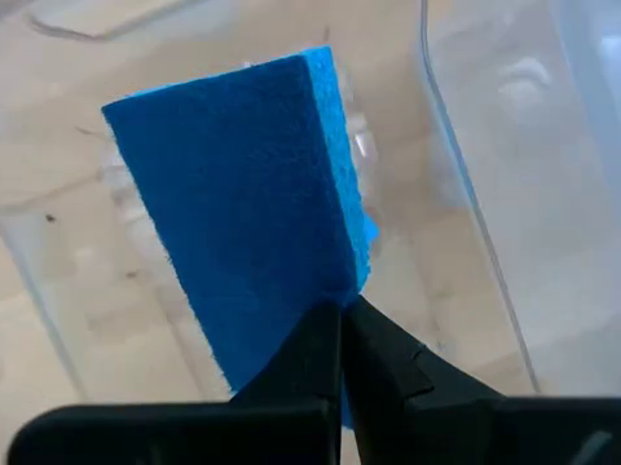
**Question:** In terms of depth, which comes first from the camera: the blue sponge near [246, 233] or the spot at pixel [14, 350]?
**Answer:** the blue sponge near [246, 233]

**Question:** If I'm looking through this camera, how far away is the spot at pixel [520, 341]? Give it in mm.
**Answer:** 254 millimeters

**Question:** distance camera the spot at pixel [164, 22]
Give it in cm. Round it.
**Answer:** 23 centimeters

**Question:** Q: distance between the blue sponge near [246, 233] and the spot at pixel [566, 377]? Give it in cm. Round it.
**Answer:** 25 centimeters

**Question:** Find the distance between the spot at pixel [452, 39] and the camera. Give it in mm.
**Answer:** 233 millimeters

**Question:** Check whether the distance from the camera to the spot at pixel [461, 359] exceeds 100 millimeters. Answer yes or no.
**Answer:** yes

